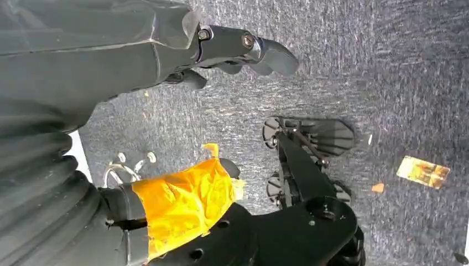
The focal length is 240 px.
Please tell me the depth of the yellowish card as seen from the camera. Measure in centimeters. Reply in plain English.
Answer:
The yellowish card sits about 53.5 centimeters away.
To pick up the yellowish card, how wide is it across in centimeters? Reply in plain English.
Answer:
Around 5.2 centimeters, I'd say.
